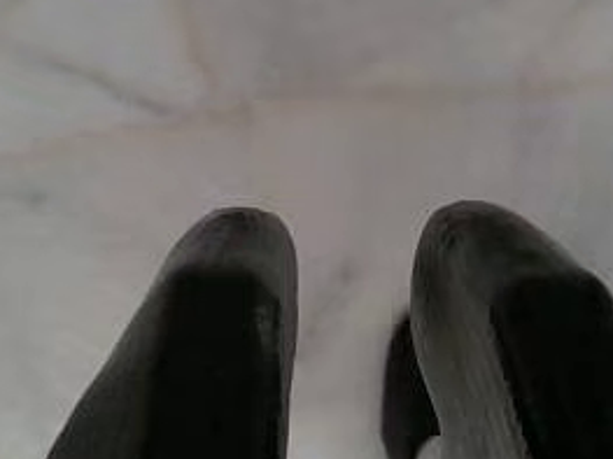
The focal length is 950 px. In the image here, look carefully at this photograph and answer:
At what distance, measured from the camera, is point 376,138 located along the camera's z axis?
667mm

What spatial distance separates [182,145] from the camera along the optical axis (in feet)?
2.199

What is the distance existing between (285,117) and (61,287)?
0.199 metres

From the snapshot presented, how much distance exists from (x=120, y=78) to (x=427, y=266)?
591mm

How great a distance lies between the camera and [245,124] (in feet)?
2.196

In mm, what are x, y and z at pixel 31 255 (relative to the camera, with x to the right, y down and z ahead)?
(-196, 18, 671)

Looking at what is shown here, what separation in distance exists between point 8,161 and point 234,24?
0.622 feet

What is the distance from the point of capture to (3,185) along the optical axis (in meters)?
0.673

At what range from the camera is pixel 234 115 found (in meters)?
0.670

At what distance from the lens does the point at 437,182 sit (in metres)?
0.665

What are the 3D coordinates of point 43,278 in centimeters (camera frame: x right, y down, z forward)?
(-18.7, 3.4, 67.1)

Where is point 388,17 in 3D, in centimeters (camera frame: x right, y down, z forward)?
(5.8, -15.2, 67.0)

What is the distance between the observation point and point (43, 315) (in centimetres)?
67.1

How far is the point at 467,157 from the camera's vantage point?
665mm

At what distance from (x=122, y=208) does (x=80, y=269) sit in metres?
0.052

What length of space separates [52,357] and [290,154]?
22.0cm

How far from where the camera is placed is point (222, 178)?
2.195 feet
